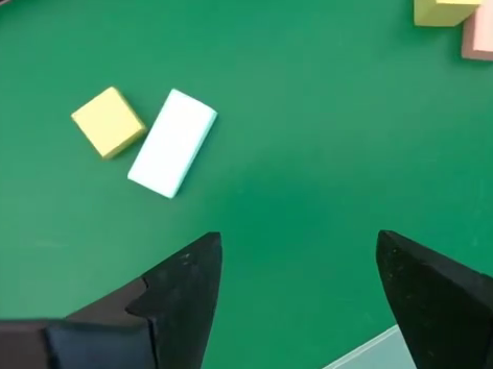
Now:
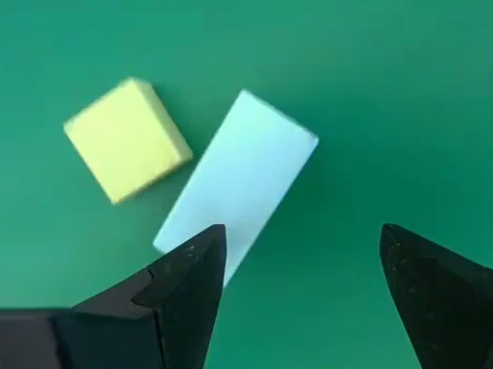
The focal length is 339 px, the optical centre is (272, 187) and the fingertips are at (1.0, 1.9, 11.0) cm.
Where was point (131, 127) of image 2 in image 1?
[112, 112]
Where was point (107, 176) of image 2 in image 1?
[98, 139]
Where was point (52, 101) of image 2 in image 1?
[61, 104]
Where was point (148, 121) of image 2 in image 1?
[121, 109]
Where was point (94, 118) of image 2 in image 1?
[90, 108]
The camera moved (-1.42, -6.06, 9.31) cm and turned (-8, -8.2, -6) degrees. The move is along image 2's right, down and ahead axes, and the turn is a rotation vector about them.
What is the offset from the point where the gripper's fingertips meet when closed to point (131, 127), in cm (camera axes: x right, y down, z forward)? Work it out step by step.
Same point in image 1: (112, 112)
Lens distortion: small
Without the rotation = (112, 112) rotated by (8, 8.2, 6) degrees = (173, 52)
Shift in y = 52 - 127 = -75 px
Pixels from centre = 52 - 187 = -135 px
Depth = (focal length × move down - pixels from centre × move ahead) / shift = (339 × (-6.06) - (-135) × 9.31) / (-75) = (-2054.34 - (-1256.85)) / (-75) = -797.49 / (-75) = 10.6 cm
Right of the camera = (x - centre x) × depth / focal length = (131 - 272) × 10.6 / 339 = -4.4 cm
Down from the camera = (y - centre y) × depth / focal length = (127 - 187) × 10.6 / 339 = -1.9 cm
From the fingertips = (right, down, depth) - fingertips = (-4.4, -1.9, 10.6) - (1.0, 1.9, 11.0) = (-5.4, -3.8, -0.4) cm
Between the fingers? no
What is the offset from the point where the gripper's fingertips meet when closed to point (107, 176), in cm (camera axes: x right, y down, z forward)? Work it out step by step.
Same point in image 1: (98, 139)
Lens distortion: small
Without the rotation = (98, 139) rotated by (8, 8.2, 6) degrees = (159, 79)
Shift in y = 79 - 176 = -97 px
Pixels from centre = 79 - 187 = -108 px
Depth = (focal length × move down - pixels from centre × move ahead) / shift = (339 × (-6.06) - (-108) × 9.31) / (-97) = (-2054.34 - (-1005.48)) / (-97) = -1048.86 / (-97) = 10.8 cm
Right of the camera = (x - centre x) × depth / focal length = (107 - 272) × 10.8 / 339 = -5.3 cm
Down from the camera = (y - centre y) × depth / focal length = (176 - 187) × 10.8 / 339 = -0.4 cm
From the fingertips = (right, down, depth) - fingertips = (-5.3, -0.4, 10.8) - (1.0, 1.9, 11.0) = (-6.3, -2.3, -0.2) cm
Between the fingers? no
